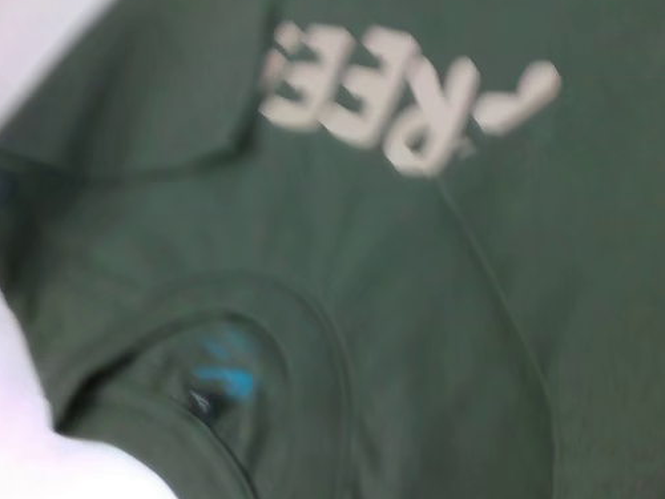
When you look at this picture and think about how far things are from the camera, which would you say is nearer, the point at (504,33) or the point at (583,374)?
The point at (583,374).
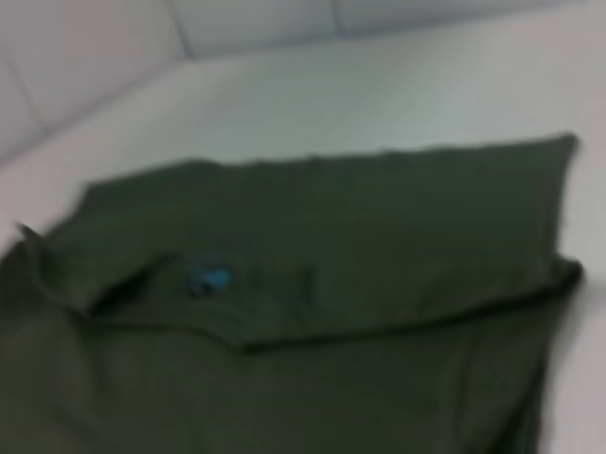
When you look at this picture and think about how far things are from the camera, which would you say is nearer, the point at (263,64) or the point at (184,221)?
The point at (184,221).
